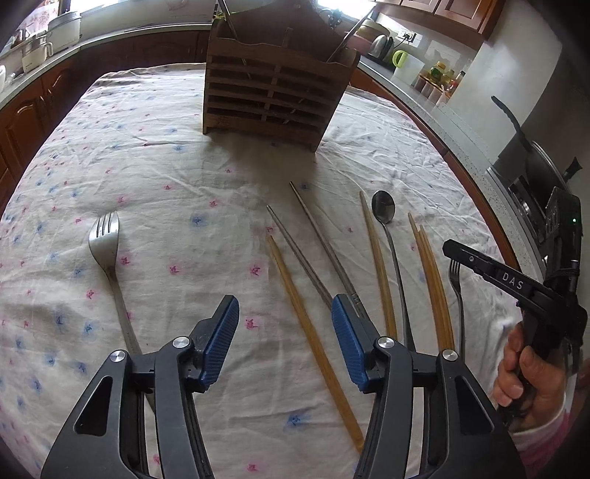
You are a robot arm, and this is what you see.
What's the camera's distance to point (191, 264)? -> 150mm.
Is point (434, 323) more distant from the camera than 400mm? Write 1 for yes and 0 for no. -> 0
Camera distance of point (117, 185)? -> 165mm.
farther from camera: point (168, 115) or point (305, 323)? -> Point (168, 115).
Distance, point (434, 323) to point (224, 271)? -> 199mm.
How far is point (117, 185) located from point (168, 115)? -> 135mm.
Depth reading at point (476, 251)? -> 160mm.
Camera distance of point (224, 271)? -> 155mm.
